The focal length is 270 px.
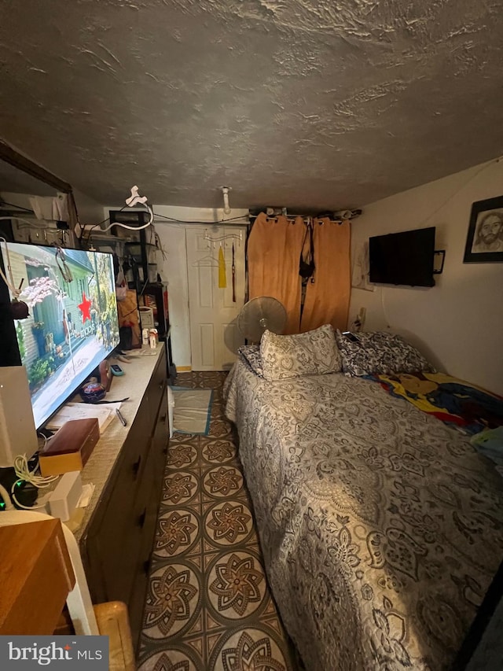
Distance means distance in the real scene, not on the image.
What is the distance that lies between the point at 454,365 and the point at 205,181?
2376mm

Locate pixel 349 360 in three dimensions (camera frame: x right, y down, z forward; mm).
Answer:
(779, 200, 2160)

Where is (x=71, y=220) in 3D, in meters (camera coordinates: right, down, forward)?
(-1.15, -0.73, 1.73)

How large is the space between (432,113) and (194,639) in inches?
94.0

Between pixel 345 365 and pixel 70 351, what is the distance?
1829 mm

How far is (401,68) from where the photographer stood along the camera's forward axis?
2.89 ft

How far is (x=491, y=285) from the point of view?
1.79 m

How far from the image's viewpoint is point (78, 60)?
0.85m

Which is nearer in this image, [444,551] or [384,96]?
[444,551]

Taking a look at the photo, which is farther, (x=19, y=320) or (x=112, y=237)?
(x=112, y=237)

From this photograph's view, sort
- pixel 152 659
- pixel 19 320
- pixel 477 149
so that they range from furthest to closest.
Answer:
pixel 477 149 > pixel 152 659 > pixel 19 320

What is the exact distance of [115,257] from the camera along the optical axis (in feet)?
6.23

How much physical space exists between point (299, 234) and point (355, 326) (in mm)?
1281

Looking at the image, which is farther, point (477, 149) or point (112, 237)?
point (112, 237)

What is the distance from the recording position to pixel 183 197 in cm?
263

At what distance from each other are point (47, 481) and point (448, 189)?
282cm

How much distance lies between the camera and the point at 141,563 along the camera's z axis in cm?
112

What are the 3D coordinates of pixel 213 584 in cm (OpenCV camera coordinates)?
(-18, 116, 127)

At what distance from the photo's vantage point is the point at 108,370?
4.76 feet

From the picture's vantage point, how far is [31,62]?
0.85 m

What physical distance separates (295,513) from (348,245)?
3051 millimetres

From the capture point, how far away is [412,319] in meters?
2.43

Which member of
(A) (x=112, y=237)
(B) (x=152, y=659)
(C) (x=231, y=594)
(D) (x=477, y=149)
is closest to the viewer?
(B) (x=152, y=659)
